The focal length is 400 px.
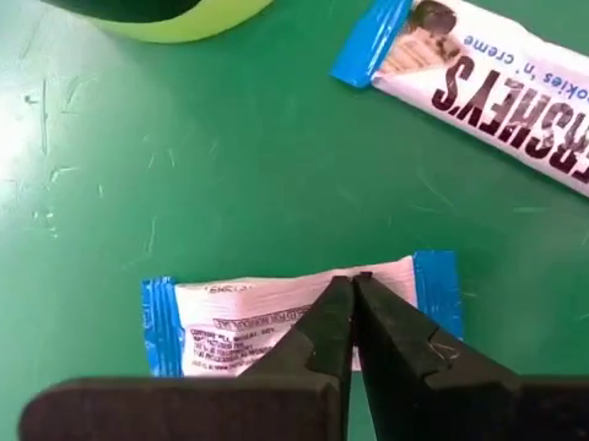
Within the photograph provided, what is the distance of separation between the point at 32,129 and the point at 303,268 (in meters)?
0.108

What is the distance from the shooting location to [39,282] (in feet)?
0.480

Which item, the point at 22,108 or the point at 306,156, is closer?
the point at 306,156

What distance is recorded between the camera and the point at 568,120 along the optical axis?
0.092m

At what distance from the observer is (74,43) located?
139mm

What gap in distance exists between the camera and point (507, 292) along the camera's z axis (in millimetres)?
106

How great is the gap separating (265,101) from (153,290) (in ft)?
0.232

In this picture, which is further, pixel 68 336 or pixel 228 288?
pixel 68 336

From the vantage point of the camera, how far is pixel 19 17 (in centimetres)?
14.4

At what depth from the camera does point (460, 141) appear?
10.8cm

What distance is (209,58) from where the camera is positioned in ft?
0.414

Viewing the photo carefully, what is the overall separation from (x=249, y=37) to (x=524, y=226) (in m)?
0.097

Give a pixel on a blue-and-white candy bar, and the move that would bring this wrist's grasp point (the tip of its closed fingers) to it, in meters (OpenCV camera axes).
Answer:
(244,330), offset (-0.032, 0.013, 0.011)

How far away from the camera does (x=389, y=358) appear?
0.234 feet

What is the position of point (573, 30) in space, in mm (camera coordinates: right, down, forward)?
(73, -50, 99)

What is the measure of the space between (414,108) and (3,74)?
0.469ft

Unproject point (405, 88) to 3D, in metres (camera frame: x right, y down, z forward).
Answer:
(0.030, -0.035, 0.104)
